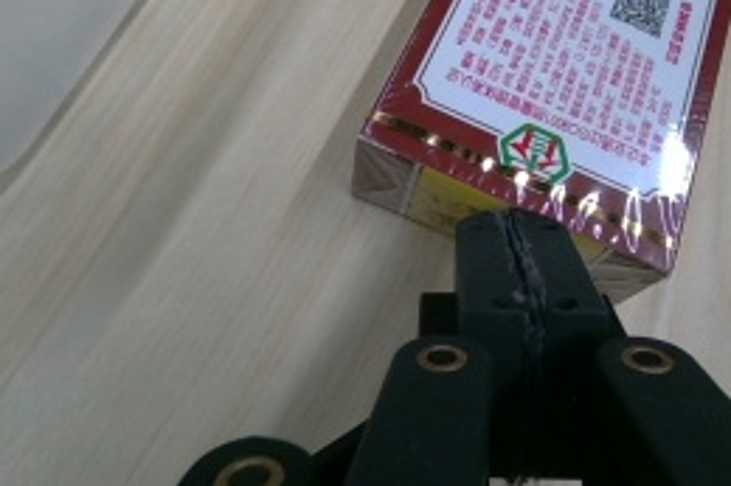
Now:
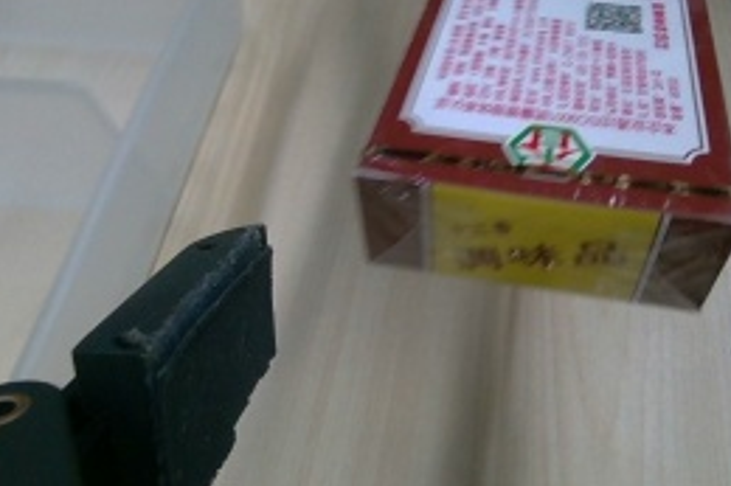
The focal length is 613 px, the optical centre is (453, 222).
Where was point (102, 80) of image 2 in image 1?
out of view
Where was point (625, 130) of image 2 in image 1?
moved
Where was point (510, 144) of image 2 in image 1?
moved
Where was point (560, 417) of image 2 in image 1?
[680, 266]
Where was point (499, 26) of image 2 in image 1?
moved
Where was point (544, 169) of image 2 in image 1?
moved
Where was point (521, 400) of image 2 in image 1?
hidden
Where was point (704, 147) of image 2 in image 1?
moved
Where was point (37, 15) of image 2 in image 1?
out of view
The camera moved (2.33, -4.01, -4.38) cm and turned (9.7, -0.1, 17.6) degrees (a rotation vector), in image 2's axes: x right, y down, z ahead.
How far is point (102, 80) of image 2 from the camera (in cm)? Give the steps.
In image 1: out of view, so can't triangulate
Depth by eye ≈ 23.6 cm
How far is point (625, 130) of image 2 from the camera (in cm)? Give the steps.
In image 1: it moved, so can't triangulate
Depth by eye ≈ 10.4 cm
